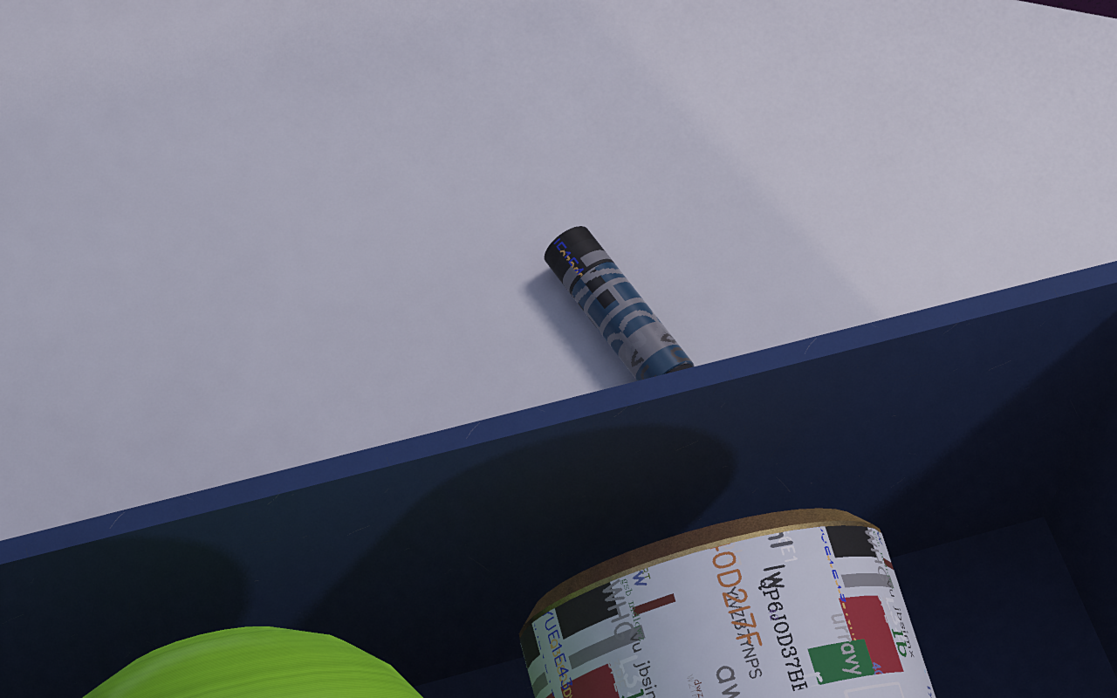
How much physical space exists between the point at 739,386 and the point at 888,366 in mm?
34

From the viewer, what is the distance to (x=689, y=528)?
1.601 ft

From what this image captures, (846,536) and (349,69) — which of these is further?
(349,69)

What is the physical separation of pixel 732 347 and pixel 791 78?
3.60 inches

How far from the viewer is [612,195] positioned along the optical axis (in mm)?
597

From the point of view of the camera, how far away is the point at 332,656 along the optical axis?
1.240 ft

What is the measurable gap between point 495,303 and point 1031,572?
0.16 m

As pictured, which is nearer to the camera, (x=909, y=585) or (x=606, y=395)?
(x=606, y=395)

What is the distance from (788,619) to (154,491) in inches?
8.51

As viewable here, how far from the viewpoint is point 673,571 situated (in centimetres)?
39.1

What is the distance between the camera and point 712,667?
1.263 feet

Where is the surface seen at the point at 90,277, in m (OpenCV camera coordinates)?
(-0.125, -0.019, 0.581)

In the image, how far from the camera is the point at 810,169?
1.977 ft

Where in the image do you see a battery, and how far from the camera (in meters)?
(614, 305), 0.563 meters

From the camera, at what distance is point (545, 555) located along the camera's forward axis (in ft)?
1.57

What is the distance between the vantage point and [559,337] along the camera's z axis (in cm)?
57.4

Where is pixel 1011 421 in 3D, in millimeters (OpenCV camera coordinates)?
(102, 16, 490)

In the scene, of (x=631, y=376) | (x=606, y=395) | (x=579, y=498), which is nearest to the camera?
(x=606, y=395)
